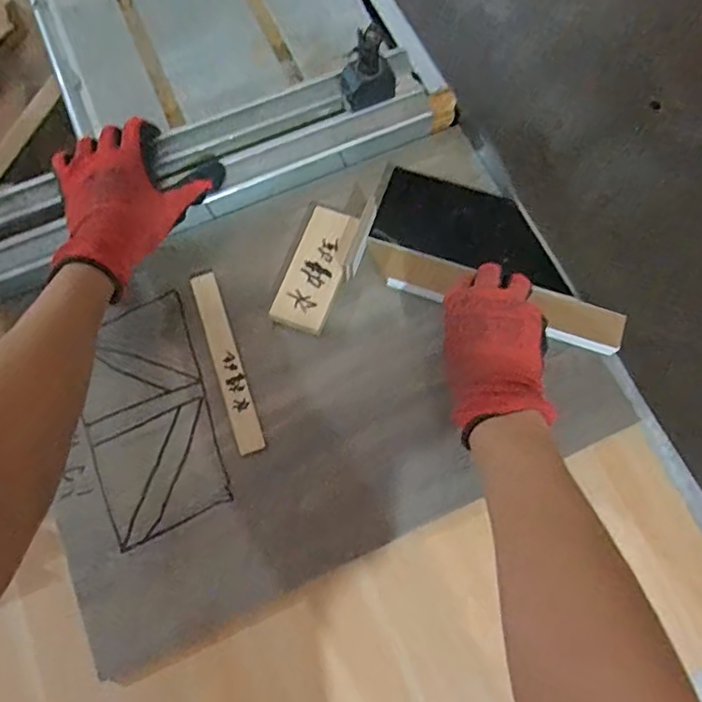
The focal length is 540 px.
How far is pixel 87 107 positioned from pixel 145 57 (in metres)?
0.09

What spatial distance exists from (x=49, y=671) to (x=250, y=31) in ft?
2.28

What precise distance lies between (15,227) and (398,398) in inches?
15.57

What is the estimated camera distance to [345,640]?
0.46 m

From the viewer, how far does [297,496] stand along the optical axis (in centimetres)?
48.0

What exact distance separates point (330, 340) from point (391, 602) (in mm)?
234

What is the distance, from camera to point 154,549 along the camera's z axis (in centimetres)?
46.5

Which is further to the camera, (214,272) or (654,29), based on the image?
(654,29)

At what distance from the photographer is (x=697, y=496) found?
1.621 ft

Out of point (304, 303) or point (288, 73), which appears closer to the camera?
point (304, 303)

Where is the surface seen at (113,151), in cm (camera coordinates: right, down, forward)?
(-22.0, -18.4, 50.4)

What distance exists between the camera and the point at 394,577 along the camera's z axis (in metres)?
0.46

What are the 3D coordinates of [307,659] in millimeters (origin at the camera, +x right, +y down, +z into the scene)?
(-36, 255, 451)

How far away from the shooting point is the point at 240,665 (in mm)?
449

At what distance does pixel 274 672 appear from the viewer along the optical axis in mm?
448

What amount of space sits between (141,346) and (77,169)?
6.81 inches

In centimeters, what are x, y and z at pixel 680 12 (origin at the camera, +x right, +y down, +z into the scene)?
(36.6, -37.6, 60.5)

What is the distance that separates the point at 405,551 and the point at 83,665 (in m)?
0.28

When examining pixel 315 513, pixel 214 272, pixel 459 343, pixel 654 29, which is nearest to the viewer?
pixel 459 343

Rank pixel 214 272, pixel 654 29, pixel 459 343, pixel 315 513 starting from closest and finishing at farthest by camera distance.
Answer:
pixel 459 343 → pixel 315 513 → pixel 214 272 → pixel 654 29

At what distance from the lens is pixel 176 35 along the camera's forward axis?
0.66m

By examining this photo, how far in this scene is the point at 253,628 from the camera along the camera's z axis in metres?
0.46

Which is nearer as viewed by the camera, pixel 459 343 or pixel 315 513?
pixel 459 343
